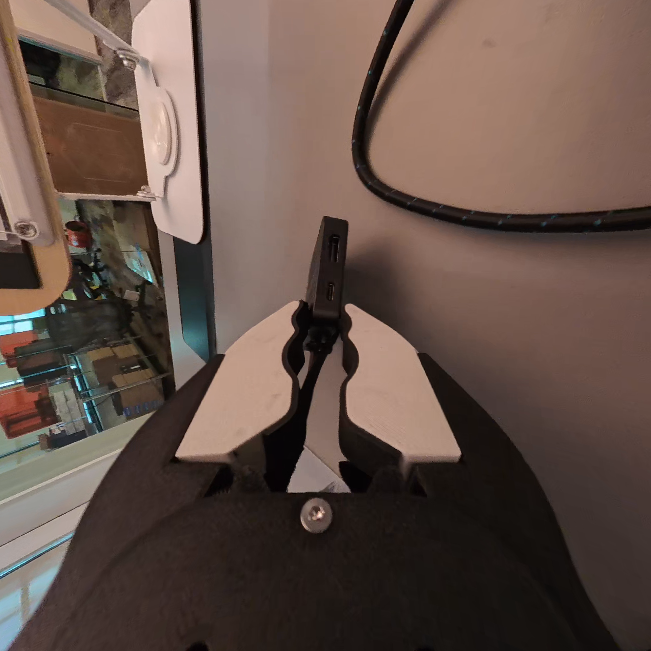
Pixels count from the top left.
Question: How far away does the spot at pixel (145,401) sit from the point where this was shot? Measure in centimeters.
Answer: ~322.8 cm

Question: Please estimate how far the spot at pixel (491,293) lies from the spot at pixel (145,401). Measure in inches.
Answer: ~154.0 in

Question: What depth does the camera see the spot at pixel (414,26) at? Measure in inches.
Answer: ~4.9 in

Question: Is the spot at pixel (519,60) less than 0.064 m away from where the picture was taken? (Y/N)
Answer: N

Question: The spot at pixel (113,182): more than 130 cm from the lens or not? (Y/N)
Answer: Y

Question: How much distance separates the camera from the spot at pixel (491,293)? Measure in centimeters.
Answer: ~12.5 cm

